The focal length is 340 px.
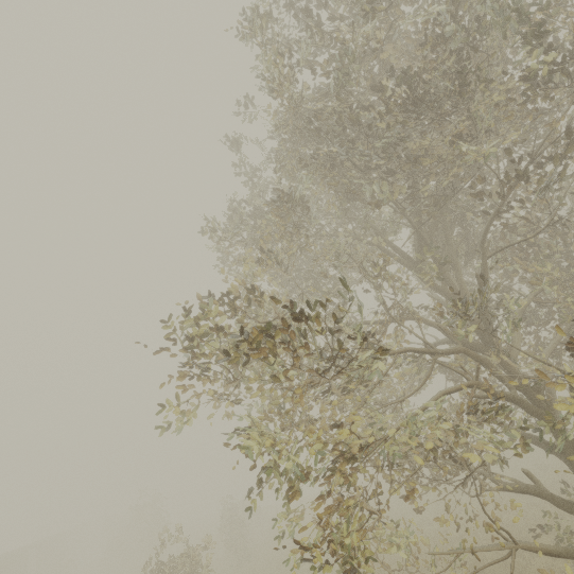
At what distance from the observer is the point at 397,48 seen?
260 inches

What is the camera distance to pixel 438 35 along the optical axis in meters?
5.26

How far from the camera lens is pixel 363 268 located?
7.81 m

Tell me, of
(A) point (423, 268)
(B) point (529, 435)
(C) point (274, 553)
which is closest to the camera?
(B) point (529, 435)

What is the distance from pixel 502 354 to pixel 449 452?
2877 millimetres

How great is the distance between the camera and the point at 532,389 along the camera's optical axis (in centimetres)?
652

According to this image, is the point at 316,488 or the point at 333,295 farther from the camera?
the point at 316,488

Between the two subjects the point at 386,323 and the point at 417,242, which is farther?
the point at 417,242

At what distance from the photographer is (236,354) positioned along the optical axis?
12.4ft

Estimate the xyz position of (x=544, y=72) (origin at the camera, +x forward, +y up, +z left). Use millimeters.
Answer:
(4391, 2846, -3421)

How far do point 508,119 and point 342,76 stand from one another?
2.72m

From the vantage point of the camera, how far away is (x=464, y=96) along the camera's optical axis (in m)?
5.18

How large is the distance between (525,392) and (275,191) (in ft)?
21.8

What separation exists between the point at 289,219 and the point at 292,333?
10.7 feet

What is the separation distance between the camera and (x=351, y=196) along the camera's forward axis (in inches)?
311

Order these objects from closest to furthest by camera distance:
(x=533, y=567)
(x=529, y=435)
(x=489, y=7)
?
(x=489, y=7) → (x=529, y=435) → (x=533, y=567)

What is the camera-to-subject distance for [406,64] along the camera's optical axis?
6496 millimetres

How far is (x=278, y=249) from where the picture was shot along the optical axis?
7149 mm

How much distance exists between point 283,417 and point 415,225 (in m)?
5.20

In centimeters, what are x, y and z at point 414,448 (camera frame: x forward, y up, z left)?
(592, -281, -221)

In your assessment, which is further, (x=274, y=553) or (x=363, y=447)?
(x=274, y=553)
